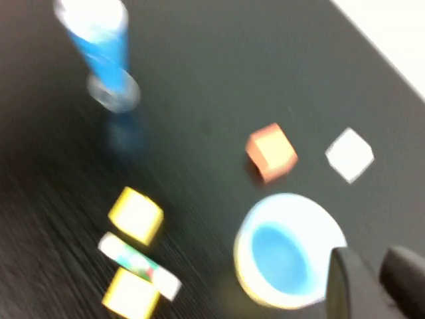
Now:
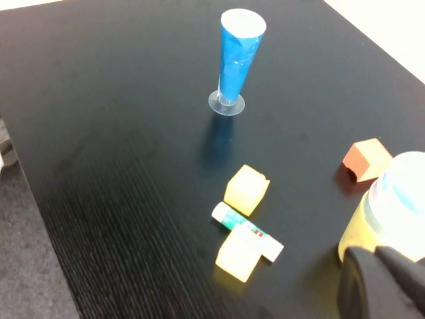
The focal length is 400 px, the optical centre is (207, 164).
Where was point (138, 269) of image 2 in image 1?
out of view
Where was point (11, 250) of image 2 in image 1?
out of view
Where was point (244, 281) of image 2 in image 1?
out of view
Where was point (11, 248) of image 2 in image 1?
out of view
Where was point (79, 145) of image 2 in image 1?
out of view
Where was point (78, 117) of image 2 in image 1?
out of view
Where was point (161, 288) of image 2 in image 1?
out of view
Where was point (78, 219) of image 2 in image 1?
out of view
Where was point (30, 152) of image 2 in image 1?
out of view
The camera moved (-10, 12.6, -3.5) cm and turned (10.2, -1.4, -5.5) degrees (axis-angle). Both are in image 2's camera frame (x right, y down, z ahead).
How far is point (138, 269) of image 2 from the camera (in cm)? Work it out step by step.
In image 1: out of view, so can't triangulate
Depth by eye ≈ 38.4 cm
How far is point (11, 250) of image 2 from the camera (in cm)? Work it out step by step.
In image 1: out of view, so can't triangulate
Depth by eye ≈ 107.7 cm
